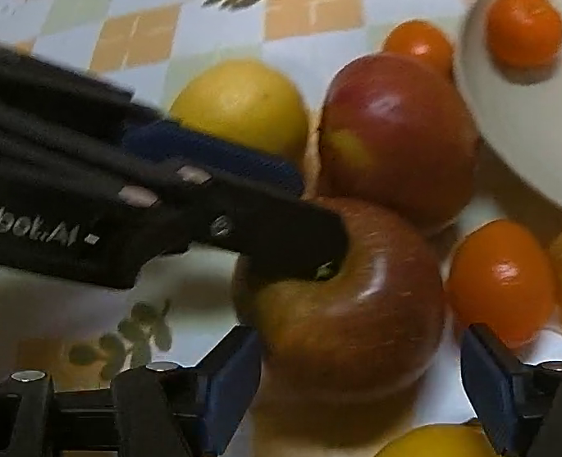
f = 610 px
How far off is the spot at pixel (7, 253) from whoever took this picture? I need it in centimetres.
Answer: 10.6 centimetres
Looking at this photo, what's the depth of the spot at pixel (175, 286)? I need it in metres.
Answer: 0.250 metres
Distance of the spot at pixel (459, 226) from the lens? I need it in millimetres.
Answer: 231 millimetres
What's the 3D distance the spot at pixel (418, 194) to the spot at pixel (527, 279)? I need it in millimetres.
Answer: 46 millimetres
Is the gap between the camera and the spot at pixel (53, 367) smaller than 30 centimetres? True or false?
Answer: True
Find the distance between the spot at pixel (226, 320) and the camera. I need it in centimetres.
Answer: 23.5 centimetres
